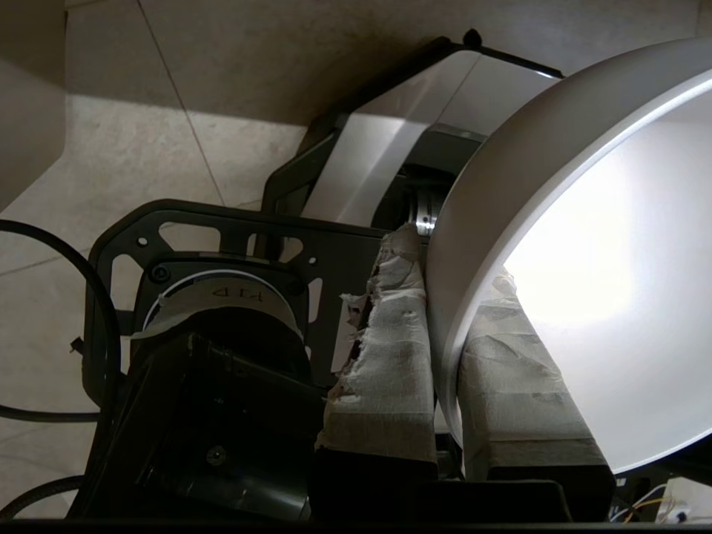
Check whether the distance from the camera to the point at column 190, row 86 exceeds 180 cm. Nope
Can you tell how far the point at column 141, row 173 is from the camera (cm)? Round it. 79 cm
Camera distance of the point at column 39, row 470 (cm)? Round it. 105 cm
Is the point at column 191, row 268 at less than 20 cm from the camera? Nope
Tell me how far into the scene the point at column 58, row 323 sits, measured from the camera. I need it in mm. 900 mm
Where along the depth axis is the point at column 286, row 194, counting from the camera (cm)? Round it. 62 cm
